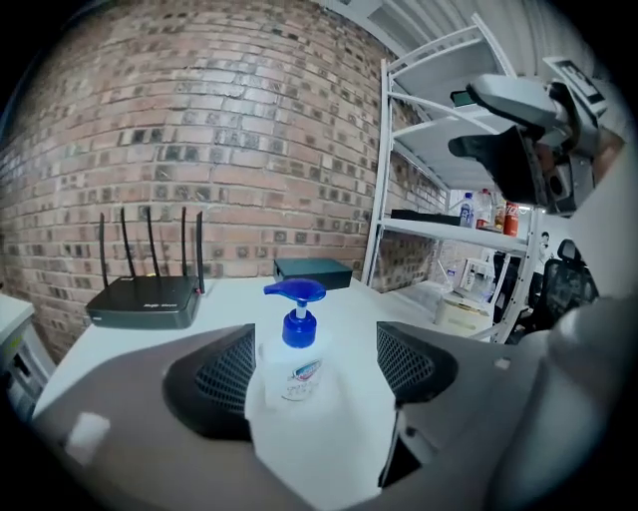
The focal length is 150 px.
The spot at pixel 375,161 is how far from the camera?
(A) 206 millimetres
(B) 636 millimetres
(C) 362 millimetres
B
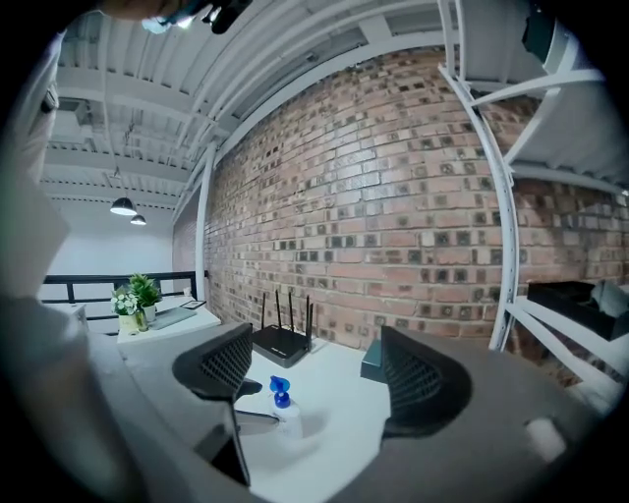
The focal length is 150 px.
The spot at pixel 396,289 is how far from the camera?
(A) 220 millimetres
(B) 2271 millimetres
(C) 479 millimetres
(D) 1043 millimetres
C
